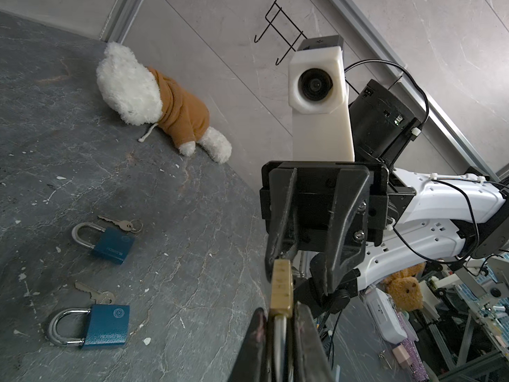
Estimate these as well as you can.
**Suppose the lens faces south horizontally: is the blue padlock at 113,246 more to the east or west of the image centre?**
east

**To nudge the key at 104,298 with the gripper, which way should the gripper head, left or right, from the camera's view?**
left

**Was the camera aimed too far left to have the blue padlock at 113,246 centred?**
no

